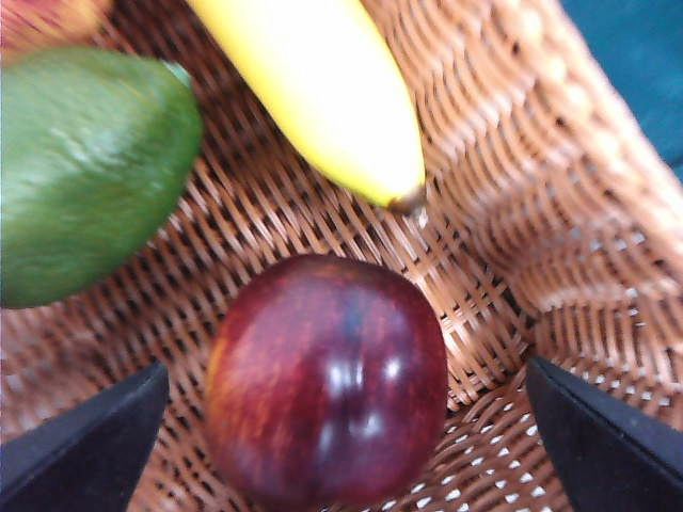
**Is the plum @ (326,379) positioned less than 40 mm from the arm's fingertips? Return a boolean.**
true

